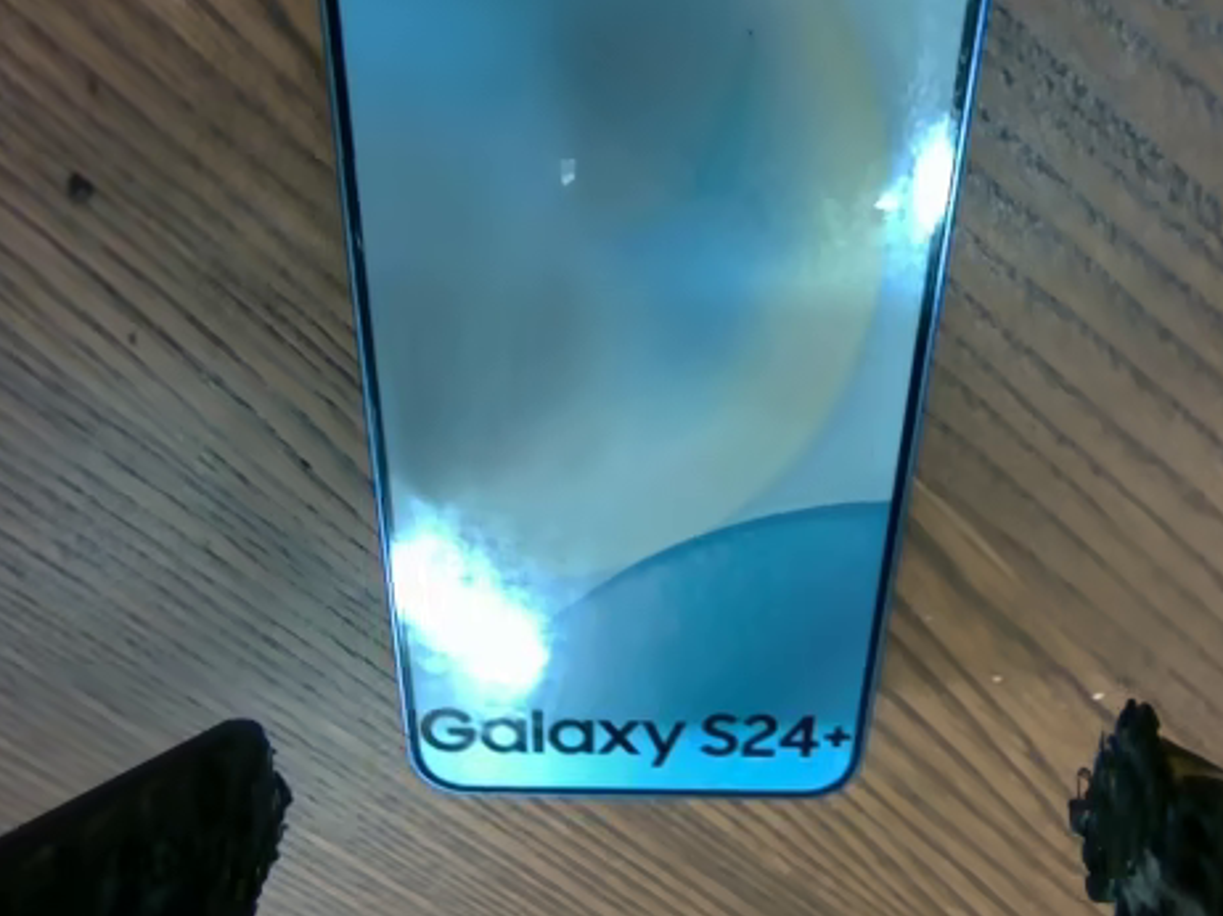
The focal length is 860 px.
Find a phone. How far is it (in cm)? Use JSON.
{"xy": [652, 165], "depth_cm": 10.4}
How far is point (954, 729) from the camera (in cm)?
15.3
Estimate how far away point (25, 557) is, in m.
0.131
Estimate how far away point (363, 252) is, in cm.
10.7
